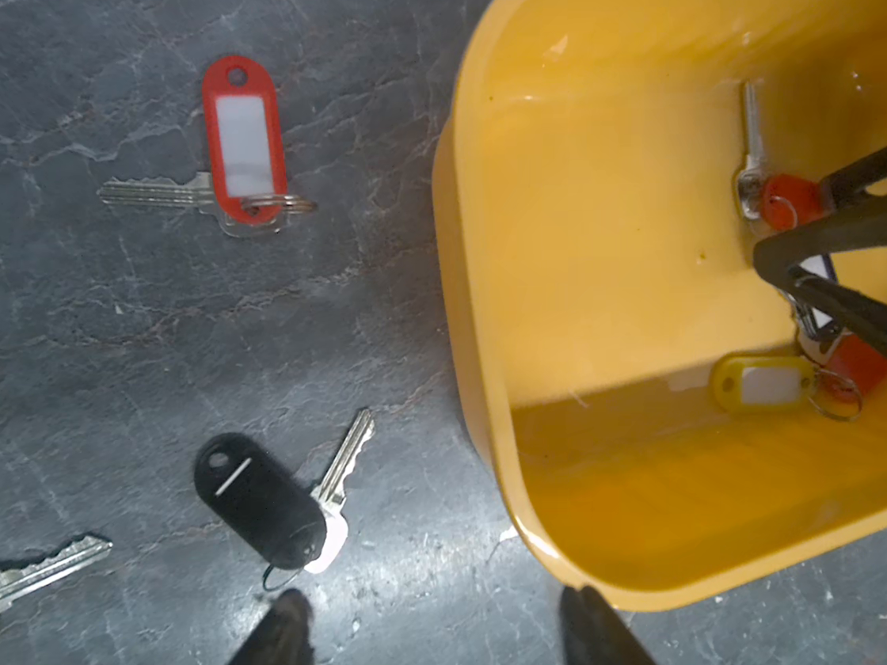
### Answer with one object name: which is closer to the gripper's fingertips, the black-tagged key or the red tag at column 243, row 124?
black-tagged key

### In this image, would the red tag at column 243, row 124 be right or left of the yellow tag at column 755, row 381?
left

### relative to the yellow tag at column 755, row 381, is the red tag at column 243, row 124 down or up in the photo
up

